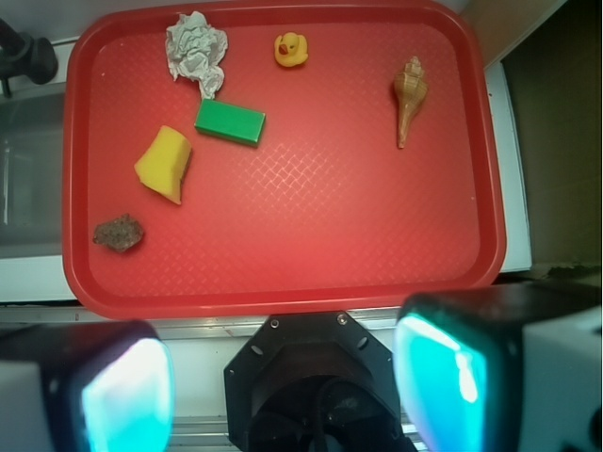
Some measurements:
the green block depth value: 288 millimeters
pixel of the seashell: (x=410, y=99)
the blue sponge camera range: no blue sponge in this image
